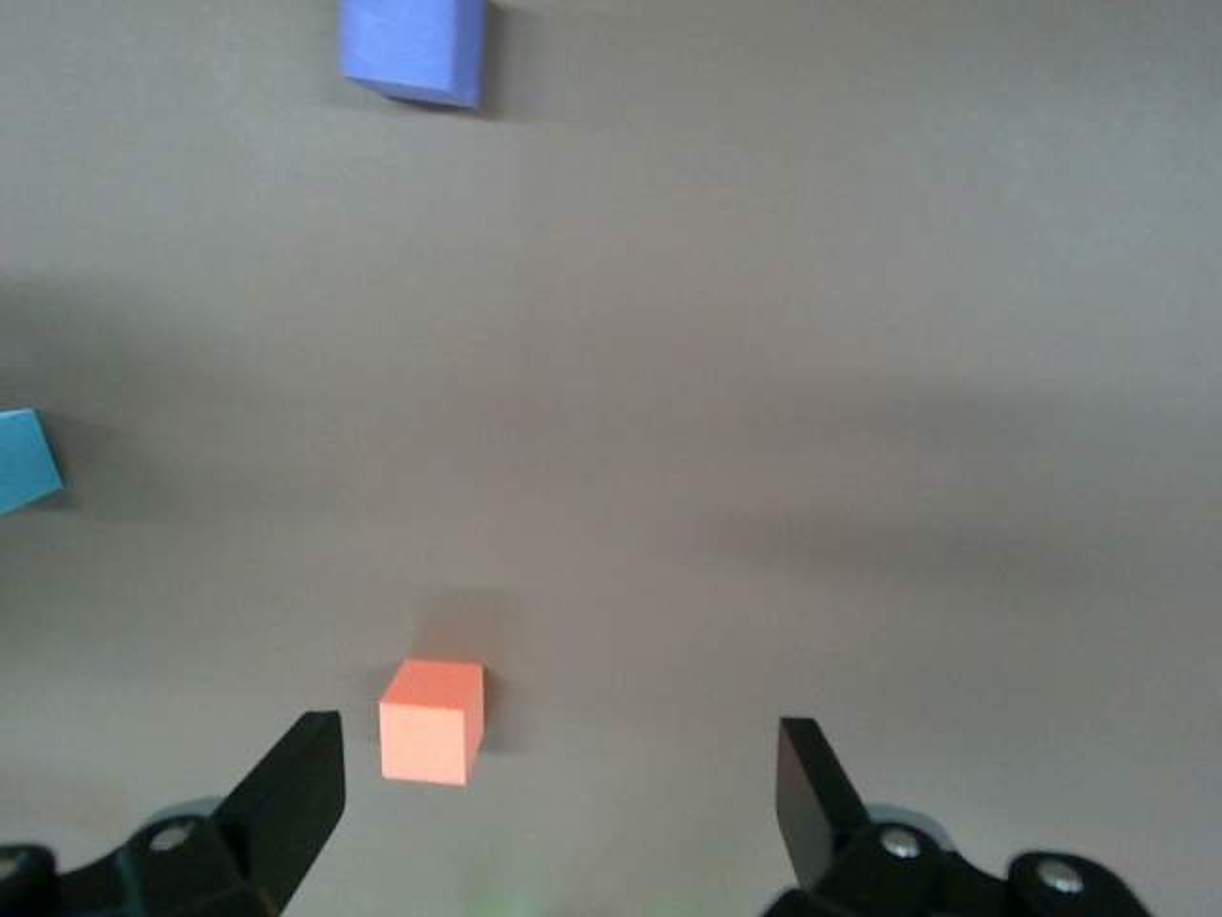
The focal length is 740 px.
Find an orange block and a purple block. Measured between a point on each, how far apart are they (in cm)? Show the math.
Orange block: pixel (434, 723), depth ≈ 51.3 cm
Purple block: pixel (415, 48), depth ≈ 38.5 cm
Offset across the image ≈ 40.0 cm
Depth offset = 51.3 − 38.5 = 12.8 cm
Total distance = √(offset across the image² + depth offset²) = √(40.0² + 12.8²) = 42.0 cm
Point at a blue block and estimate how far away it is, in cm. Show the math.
Pixel: (25, 461)
Opposite edges: (31, 411), (31, 501)
Size in pixels = 501 − 411 = 90 px
Actual size ≈ 6.3 cm
Distance from the camera = focal length × actual size / size in pixels = 740 × 6.3 / 90 = 51.8 cm
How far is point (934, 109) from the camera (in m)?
0.434
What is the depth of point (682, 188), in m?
0.454
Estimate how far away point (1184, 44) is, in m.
0.418
